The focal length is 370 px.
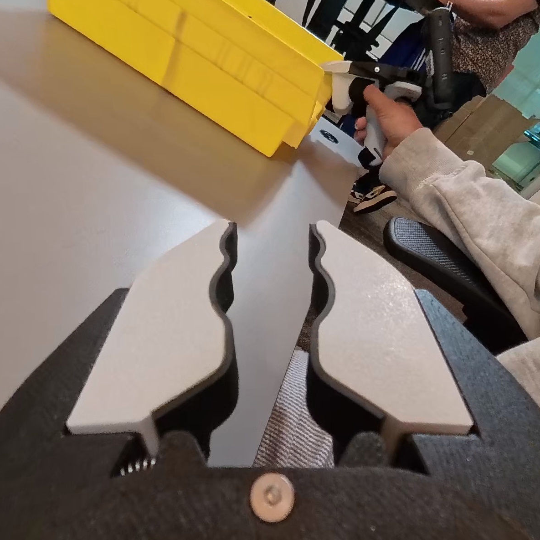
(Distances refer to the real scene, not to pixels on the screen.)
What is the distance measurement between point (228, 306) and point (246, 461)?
84mm

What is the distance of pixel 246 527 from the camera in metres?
0.05

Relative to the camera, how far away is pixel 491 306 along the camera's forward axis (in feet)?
1.09

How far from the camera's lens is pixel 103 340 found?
0.08 meters

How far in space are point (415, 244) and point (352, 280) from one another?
26.8 centimetres

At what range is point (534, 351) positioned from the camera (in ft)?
0.82

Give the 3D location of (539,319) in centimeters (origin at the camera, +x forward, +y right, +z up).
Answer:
(31.4, 23.2, -4.1)

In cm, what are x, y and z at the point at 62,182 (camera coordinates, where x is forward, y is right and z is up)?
(21.8, -12.3, 5.3)

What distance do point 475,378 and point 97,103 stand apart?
32.7 centimetres

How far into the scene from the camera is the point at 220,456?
160 mm

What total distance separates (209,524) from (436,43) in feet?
1.79

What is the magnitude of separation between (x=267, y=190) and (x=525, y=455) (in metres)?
0.30

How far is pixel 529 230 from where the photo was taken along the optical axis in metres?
0.35

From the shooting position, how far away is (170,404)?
0.224 ft

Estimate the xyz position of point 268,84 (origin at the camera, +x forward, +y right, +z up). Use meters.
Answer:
(0.335, -0.002, 0.176)

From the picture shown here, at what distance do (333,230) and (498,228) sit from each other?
0.32 m

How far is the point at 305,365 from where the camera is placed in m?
0.24

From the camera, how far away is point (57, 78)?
289 mm
